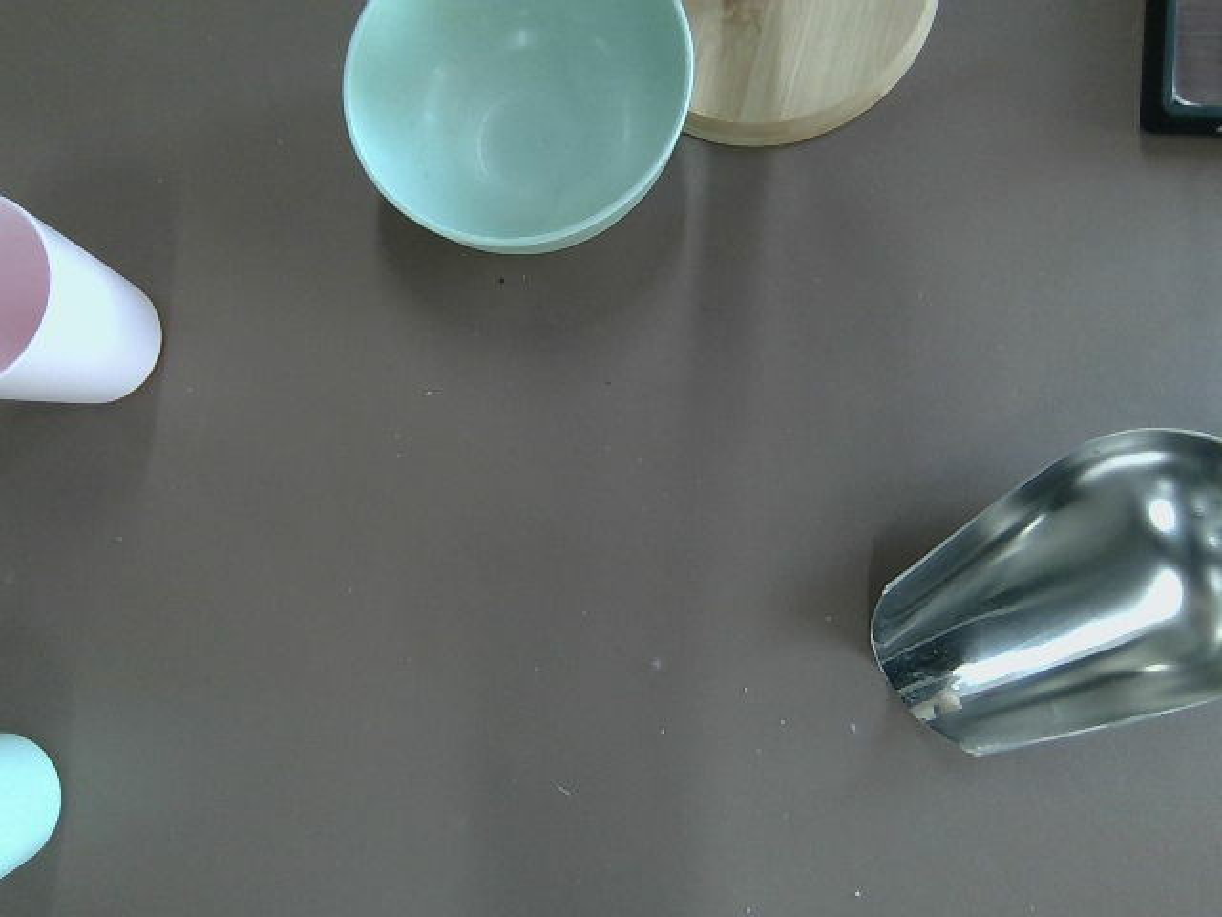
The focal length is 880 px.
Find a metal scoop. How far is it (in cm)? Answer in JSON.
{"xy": [1060, 600], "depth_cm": 29.9}
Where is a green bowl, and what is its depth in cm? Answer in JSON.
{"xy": [518, 117], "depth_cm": 37.8}
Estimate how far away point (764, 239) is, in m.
0.371
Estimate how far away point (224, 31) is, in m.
0.410
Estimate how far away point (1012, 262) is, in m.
0.358
